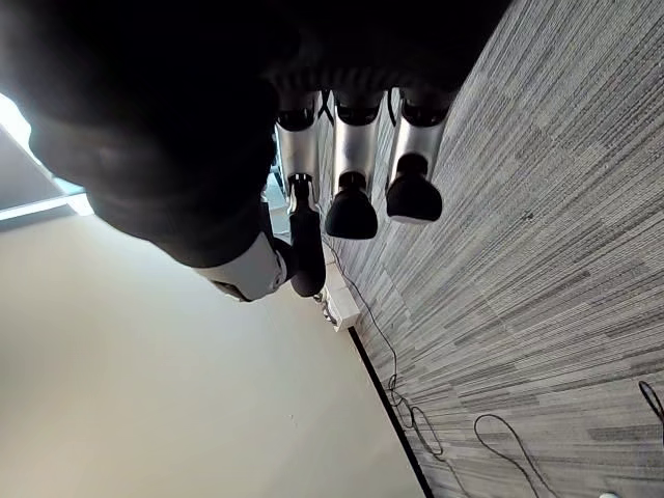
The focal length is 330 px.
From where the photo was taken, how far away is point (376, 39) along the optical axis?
76mm

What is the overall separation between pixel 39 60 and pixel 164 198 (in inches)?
1.03

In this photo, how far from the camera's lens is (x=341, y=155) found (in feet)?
0.51

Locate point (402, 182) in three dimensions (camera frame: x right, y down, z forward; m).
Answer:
(0.037, -0.036, 0.142)

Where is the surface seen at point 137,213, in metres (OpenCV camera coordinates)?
(-0.037, -0.011, 0.067)

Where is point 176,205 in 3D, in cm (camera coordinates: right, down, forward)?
(-2.8, -1.2, 6.6)

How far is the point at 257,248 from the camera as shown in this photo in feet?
0.36

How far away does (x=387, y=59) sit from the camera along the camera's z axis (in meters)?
0.08

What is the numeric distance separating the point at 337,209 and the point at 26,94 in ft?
0.42

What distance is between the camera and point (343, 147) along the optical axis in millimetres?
153

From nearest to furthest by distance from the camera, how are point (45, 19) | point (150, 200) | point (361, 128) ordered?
point (45, 19), point (150, 200), point (361, 128)

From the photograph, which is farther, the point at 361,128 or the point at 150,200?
the point at 361,128

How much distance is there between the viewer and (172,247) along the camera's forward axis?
0.08 m

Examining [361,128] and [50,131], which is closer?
[50,131]

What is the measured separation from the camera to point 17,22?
0.132 feet

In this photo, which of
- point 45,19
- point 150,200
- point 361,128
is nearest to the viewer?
point 45,19

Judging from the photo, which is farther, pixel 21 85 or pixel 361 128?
pixel 361 128

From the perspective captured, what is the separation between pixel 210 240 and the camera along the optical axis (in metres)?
0.08

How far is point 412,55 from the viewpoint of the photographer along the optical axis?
0.08 meters

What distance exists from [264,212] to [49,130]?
0.06 meters

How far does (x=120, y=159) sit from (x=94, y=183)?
1.0 cm

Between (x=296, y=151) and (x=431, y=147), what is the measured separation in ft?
0.20

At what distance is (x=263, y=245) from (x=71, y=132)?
0.07 metres
